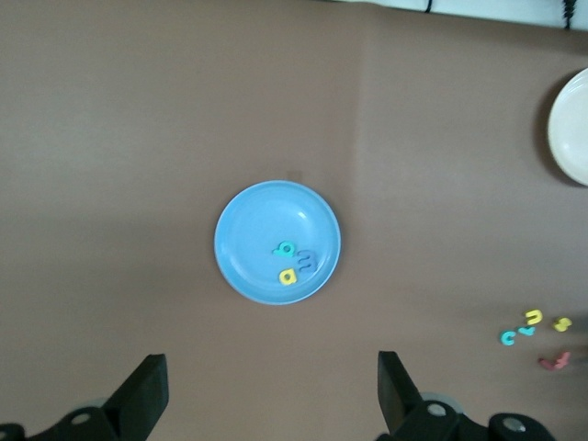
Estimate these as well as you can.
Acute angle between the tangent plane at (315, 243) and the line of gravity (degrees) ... 84°
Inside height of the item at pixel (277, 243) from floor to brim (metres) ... 0.018 m
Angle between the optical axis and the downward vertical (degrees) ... 5°
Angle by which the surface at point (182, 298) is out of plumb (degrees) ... 90°
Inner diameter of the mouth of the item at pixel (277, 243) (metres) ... 0.188 m
